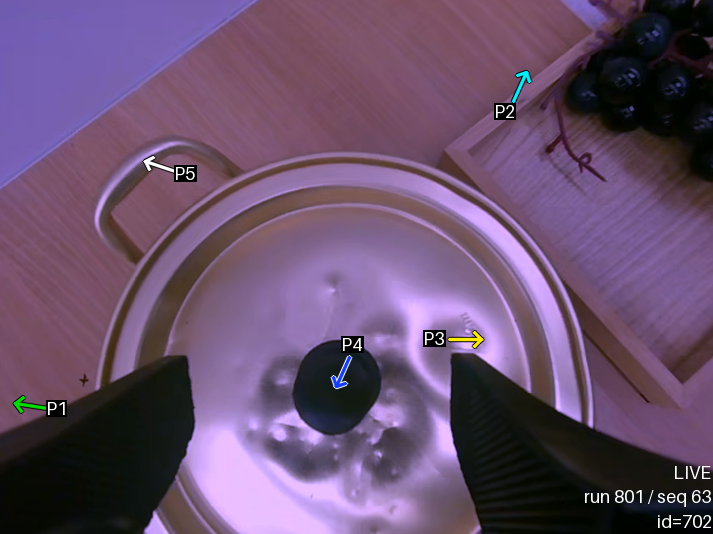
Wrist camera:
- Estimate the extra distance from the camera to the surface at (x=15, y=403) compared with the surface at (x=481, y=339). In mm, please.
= 75
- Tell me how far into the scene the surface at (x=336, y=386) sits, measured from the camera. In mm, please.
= 131
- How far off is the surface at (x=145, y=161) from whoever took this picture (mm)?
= 157
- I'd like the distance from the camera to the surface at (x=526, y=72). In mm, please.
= 251
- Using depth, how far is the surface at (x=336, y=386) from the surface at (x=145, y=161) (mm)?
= 100
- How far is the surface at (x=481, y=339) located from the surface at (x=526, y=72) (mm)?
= 171
